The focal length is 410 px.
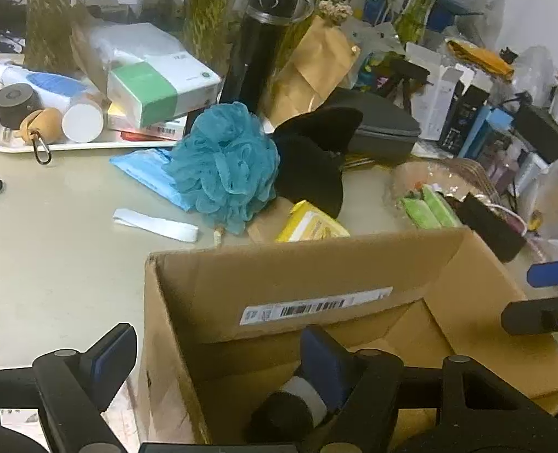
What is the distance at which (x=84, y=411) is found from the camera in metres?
0.067

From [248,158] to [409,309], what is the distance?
0.217 metres

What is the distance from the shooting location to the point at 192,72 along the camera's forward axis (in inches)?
20.81

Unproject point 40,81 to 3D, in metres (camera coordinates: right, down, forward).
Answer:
(-0.340, -0.218, 0.494)

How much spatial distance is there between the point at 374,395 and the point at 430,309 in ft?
0.978

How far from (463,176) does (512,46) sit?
1.011 metres

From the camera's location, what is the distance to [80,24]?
54.2 centimetres

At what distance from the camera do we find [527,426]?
0.062 metres

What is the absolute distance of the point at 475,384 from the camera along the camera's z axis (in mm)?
87

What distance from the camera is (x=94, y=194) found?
437mm

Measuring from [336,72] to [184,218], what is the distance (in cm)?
31.3

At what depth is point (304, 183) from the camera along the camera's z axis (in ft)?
1.541

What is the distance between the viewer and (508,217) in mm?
638

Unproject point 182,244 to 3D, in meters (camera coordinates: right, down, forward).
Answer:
(-0.104, 0.019, 0.432)

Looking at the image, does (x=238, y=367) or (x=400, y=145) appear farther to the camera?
(x=400, y=145)

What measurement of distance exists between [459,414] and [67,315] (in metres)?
0.344

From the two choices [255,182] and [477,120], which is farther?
[477,120]

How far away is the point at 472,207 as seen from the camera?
1.964ft

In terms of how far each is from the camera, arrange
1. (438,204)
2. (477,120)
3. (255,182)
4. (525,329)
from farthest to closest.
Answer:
(477,120) → (438,204) → (255,182) → (525,329)

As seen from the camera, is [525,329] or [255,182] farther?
[255,182]

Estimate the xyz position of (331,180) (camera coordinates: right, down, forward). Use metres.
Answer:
(0.059, -0.051, 0.448)

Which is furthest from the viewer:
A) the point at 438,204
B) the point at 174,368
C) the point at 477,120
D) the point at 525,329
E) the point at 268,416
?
the point at 477,120

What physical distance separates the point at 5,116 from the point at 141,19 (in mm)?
544
